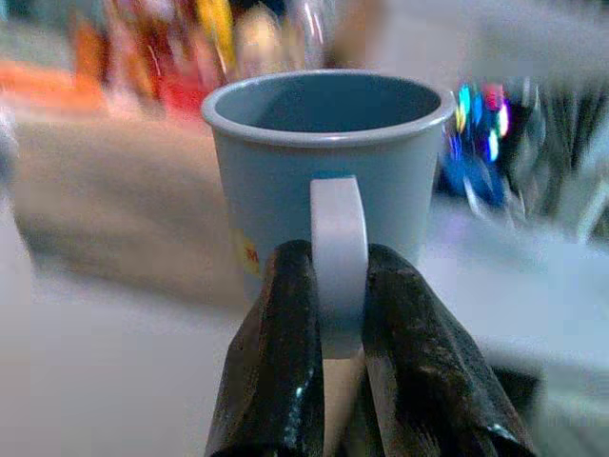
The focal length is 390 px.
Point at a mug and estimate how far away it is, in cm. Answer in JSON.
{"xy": [326, 151], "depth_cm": 9.8}
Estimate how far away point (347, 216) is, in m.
0.09
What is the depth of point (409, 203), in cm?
12.1
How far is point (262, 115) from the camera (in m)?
0.16
